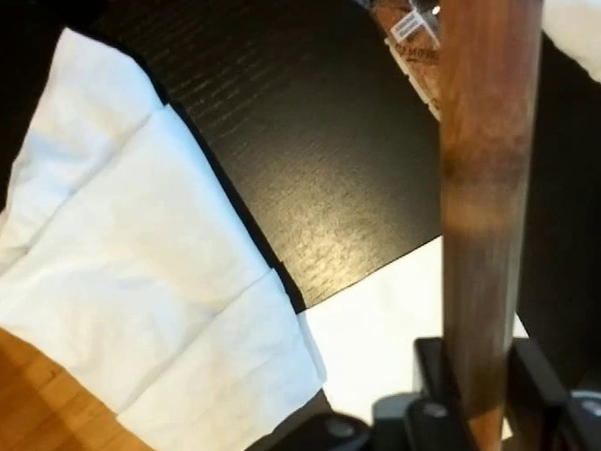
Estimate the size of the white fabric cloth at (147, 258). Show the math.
Physical size ~ 29.0 cm
Edges: (17, 158), (318, 389)
Apparent size = sqrt((318 - 17)**2 + (389 - 158)**2) = 379 px
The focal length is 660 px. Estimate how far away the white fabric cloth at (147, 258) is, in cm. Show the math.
Depth = focal length * physical size / apparent size = 660 * 29.0 / 379 = 50.5 cm
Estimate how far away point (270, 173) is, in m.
0.502
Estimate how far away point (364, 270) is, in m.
0.510
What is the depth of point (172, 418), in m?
0.539
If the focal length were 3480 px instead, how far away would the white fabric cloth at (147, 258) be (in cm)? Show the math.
Depth = focal length * physical size / apparent size = 3480 * 29.0 / 379 = 266.3 cm
